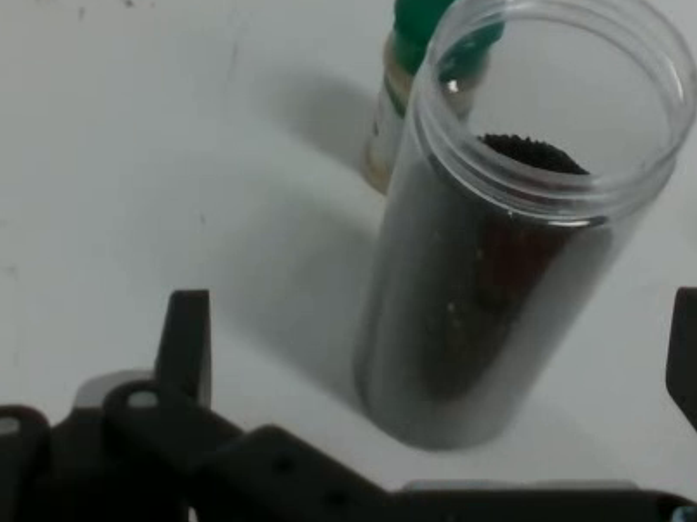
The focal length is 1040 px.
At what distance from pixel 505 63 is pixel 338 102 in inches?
7.53

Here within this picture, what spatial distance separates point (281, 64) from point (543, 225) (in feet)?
0.784

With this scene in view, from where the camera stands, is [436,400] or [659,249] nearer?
[436,400]

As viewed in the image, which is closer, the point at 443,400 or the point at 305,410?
the point at 443,400

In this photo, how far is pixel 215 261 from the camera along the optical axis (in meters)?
0.410

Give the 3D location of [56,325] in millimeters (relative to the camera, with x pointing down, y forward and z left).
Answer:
(25, 392, 111)

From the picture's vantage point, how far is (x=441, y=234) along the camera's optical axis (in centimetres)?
26.4

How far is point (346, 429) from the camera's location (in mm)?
384

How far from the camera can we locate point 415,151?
0.253 meters

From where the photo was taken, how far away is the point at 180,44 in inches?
18.11

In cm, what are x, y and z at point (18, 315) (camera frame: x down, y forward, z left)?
(2.1, 39.2, 12.5)

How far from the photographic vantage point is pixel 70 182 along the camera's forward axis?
0.421 meters

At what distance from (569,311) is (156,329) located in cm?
16.4

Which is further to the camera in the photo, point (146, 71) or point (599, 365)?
point (146, 71)

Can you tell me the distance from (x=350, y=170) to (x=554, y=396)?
12.2 centimetres

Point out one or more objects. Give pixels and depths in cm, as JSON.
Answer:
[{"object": "jar", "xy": [504, 218], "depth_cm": 24.6}]

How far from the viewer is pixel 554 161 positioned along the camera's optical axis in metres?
0.267

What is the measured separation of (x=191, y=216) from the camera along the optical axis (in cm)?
41.9
